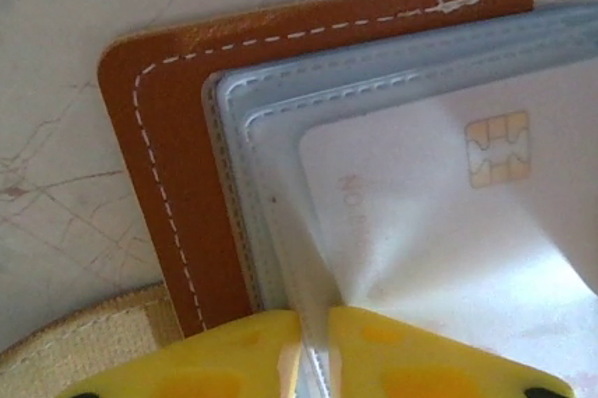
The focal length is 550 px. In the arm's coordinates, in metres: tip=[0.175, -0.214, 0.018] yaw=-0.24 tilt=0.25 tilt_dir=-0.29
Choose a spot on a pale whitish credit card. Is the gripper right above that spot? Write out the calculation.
Pale whitish credit card: at (482, 211)
Going straight down, the gripper lands at: (309, 333)
Error right in the image ~ 0.026 m
Error up in the image ~ 0.023 m
Image right, in the arm's axes = (cos(yaw), sin(yaw)) = (cos(-0.24), sin(-0.24)) = (0.971, -0.238)
Image up, in the arm's axes = (-sin(yaw), cos(yaw)) = (0.238, 0.971)
Move = error right * image right + error up * image up = 0.026 * (0.971, -0.238) + 0.023 * (0.238, 0.971) = (0.031, 0.016) m
Goal = tip + move = (0.175, -0.214) + (0.031, 0.016) = (0.206, -0.198) m
Distance to move = sqrt(0.031**2 + 0.016**2) = 0.035 m
Lined up (within 0.02 m)? 0.035 >= 0.02, so no
